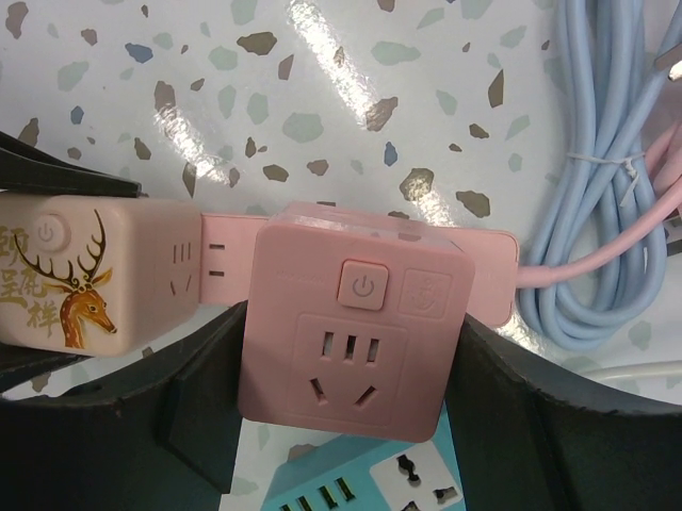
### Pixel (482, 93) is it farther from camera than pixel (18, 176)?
Yep.

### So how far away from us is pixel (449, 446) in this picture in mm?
It's 194 millimeters away.

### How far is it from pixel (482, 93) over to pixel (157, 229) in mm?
It's about 165 millimeters.

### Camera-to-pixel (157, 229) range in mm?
Estimated at 153 millimeters.

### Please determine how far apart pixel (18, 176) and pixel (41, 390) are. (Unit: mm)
That's roughly 170 millimeters.

